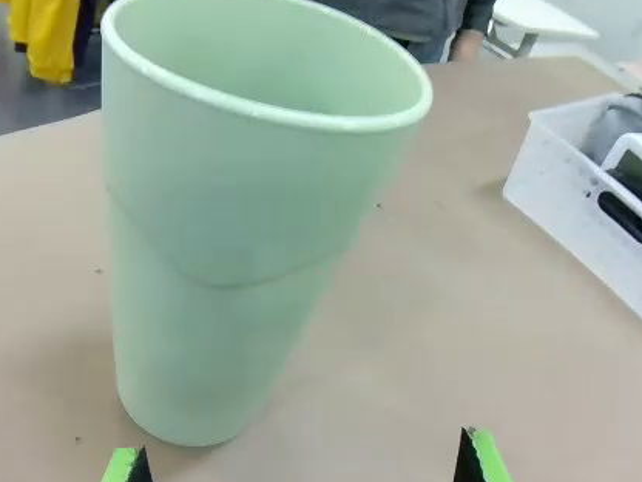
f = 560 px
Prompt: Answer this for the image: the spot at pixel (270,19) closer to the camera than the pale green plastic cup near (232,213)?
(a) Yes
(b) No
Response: b

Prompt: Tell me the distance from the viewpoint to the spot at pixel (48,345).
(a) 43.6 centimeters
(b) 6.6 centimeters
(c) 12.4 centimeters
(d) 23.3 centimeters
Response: d

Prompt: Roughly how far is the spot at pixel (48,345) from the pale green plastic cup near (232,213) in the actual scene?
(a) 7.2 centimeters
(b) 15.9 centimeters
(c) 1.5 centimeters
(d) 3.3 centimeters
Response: b

